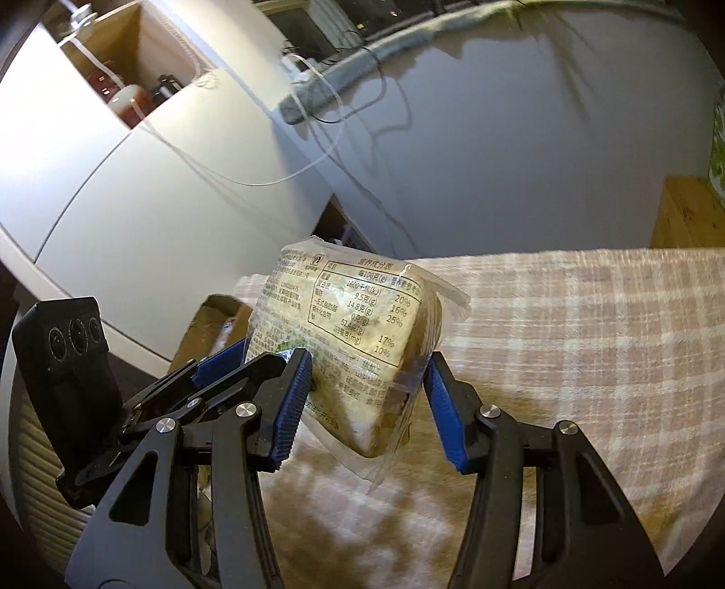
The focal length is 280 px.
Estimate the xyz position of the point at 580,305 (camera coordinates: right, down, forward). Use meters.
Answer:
(0.179, 0.016, 0.180)

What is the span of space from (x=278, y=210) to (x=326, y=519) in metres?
0.64

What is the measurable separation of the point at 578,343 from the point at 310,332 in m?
0.20

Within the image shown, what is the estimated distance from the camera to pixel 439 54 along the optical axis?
384 millimetres

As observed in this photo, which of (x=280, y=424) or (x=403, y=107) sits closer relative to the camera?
(x=280, y=424)

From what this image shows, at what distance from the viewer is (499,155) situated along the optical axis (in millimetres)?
537

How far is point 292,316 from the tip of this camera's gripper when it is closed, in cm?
4.3

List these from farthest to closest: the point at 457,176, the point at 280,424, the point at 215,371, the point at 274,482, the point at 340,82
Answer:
1. the point at 457,176
2. the point at 340,82
3. the point at 274,482
4. the point at 215,371
5. the point at 280,424

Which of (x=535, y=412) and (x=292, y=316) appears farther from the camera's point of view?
(x=535, y=412)

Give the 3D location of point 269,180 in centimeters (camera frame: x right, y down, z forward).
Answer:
(-23.4, -26.3, 63.1)

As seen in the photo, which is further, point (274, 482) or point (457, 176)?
point (457, 176)

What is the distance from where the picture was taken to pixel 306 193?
0.73m

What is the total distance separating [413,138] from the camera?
0.58m

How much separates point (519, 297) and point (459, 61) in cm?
47.5

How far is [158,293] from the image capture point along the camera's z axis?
0.41 m

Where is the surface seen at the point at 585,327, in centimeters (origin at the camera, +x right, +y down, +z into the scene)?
(17.6, 3.3, 16.9)

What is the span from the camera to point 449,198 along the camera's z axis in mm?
705

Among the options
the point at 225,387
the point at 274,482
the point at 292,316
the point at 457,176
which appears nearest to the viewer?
the point at 225,387

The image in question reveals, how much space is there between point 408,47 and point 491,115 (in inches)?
8.69

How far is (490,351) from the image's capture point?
20.9 centimetres

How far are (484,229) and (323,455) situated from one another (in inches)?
28.74

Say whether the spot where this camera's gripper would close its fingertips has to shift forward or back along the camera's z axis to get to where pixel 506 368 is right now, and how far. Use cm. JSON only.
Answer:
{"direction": "forward", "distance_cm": 6.5}

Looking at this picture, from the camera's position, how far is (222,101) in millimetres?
497

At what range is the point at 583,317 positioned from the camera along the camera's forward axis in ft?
0.57

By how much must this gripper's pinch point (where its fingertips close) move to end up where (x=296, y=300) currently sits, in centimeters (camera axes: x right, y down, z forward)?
(-3.5, -2.9, 0.7)

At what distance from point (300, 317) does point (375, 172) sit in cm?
66.6

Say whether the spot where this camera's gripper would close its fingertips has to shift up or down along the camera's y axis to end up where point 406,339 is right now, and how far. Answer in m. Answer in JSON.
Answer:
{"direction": "up", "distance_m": 0.018}
